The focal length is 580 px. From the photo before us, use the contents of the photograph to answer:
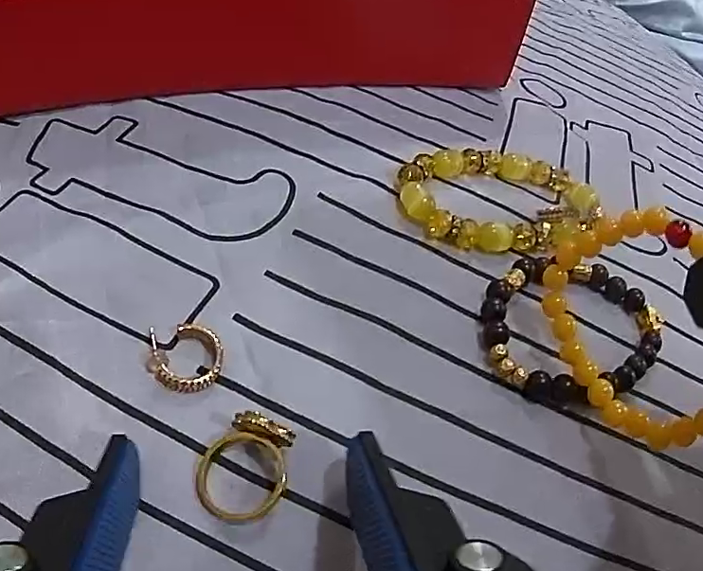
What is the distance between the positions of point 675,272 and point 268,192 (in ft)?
0.528

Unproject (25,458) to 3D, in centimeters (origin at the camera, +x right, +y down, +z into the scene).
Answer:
(-7.2, 4.0, 11.2)

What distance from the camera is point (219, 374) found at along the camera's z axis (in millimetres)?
139

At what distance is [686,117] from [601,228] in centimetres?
23.5

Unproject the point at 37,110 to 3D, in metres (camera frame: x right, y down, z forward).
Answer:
(-0.117, -0.068, 0.191)

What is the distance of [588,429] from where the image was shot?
0.153 m

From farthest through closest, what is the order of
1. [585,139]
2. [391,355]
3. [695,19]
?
[695,19], [585,139], [391,355]

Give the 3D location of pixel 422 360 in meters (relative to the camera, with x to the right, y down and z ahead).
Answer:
(0.019, 0.020, 0.156)

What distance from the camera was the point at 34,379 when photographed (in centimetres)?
12.5

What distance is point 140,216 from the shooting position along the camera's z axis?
0.167m

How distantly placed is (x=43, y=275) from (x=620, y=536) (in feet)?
0.567

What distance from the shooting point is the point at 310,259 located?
170mm

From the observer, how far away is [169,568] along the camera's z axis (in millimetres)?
106

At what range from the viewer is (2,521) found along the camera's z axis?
0.101 m

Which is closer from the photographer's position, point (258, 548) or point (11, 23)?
point (258, 548)

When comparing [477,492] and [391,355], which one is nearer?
[477,492]

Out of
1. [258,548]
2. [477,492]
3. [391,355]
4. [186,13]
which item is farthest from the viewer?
[186,13]

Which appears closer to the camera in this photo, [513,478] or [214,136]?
[513,478]

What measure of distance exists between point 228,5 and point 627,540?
0.210 meters

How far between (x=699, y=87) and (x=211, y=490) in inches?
17.10

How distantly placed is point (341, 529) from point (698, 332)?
15.4cm

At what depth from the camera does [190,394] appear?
5.27 inches

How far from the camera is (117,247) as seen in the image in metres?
0.157
